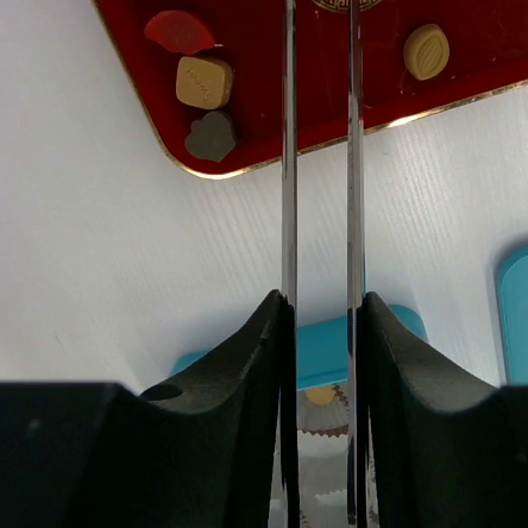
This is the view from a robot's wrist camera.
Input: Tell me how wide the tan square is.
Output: about 2.8 centimeters
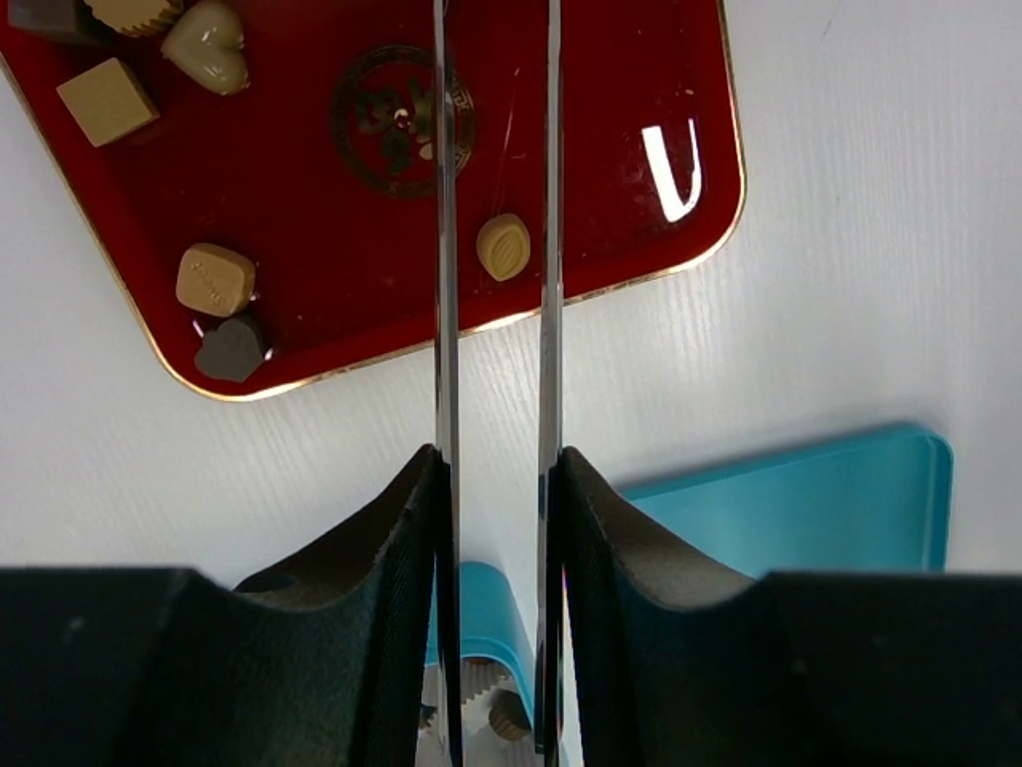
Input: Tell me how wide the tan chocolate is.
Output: about 2.2 centimeters
